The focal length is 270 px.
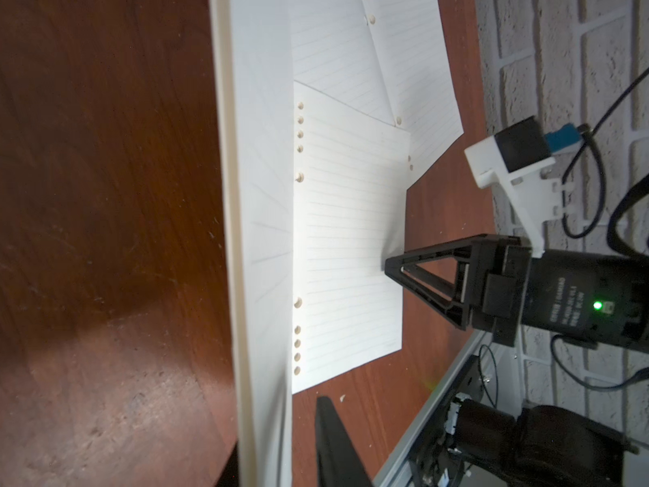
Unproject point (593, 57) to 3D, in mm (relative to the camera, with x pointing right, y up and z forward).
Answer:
(363, 237, 416)

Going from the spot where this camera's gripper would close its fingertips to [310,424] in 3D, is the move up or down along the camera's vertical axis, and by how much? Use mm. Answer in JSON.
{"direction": "down", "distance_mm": 83}

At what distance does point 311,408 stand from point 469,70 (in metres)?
0.46

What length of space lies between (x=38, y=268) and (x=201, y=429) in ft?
0.39

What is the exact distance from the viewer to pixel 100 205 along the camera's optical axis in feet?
0.39

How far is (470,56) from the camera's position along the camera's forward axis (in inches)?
16.33

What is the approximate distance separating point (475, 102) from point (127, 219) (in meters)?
0.48

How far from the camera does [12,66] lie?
9.9cm

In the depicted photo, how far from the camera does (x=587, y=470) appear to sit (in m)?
0.28

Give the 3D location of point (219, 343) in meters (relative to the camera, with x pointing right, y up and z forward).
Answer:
(-0.065, -0.058, 0.161)

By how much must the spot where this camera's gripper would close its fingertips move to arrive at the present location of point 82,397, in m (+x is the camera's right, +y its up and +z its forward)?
(-0.104, -0.016, 0.021)

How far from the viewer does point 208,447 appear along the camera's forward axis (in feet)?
0.52

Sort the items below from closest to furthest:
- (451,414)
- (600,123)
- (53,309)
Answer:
(53,309) → (451,414) → (600,123)

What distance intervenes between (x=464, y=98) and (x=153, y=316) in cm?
45.1

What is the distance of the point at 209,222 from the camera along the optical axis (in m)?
0.15

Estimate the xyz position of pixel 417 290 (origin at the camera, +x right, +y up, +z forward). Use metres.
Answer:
(0.080, -0.039, 0.249)

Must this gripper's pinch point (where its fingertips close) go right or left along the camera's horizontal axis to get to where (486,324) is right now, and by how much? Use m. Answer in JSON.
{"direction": "right", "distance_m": 0.127}

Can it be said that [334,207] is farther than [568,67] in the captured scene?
No

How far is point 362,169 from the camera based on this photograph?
0.813 ft

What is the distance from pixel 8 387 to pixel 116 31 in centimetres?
15.7

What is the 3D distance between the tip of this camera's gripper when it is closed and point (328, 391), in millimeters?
148

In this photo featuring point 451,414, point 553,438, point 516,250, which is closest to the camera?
point 516,250

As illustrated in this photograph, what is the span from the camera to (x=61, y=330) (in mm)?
110

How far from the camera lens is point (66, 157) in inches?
4.35

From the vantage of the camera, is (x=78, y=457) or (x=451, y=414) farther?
(x=451, y=414)

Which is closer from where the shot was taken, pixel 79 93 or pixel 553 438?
pixel 79 93

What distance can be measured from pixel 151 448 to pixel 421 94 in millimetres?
370
